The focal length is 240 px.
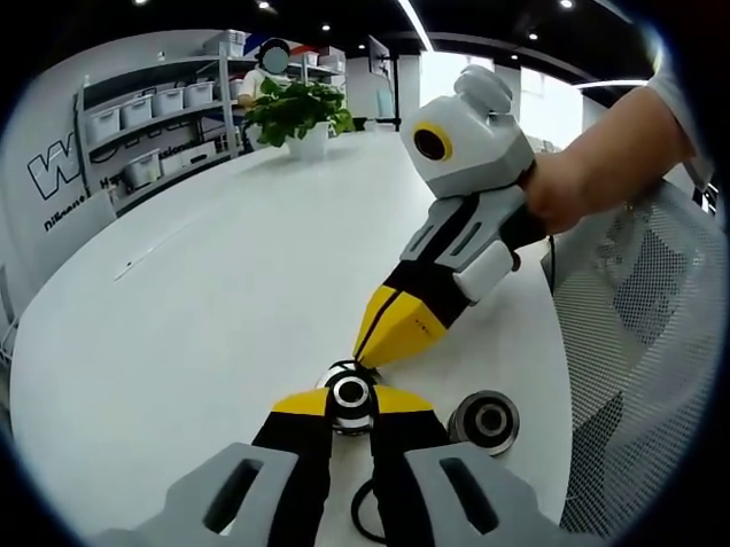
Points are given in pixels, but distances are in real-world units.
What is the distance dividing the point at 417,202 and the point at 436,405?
325 mm

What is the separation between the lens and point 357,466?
0.10 meters

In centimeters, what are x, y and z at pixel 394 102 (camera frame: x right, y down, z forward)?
(25.0, -144.7, 167.9)

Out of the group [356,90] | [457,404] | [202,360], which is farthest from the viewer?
[356,90]

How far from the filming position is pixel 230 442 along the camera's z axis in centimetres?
10.6

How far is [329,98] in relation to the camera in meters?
0.62

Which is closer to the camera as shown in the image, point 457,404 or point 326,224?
point 457,404

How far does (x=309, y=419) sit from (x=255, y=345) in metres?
0.11

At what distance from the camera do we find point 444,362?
15.5 cm

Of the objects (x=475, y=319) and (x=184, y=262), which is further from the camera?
(x=184, y=262)

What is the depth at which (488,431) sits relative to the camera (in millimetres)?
96

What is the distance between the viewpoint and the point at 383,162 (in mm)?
640

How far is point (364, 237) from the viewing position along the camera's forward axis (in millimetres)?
291

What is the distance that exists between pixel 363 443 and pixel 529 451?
10.7cm

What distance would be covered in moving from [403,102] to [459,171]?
5328 mm

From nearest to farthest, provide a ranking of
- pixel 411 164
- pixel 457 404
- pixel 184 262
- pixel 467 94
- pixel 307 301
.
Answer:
1. pixel 467 94
2. pixel 457 404
3. pixel 307 301
4. pixel 184 262
5. pixel 411 164

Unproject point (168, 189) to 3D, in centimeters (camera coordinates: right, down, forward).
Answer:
(-81.1, -35.2, 71.6)

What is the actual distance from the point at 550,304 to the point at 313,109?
2.462ft

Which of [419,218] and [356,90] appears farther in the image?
[356,90]

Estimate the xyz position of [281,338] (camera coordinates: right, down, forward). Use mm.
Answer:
(-64, 50, 174)

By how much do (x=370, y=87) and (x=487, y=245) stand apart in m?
5.17

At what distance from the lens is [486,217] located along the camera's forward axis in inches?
4.68

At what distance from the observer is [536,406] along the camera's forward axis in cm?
11.8
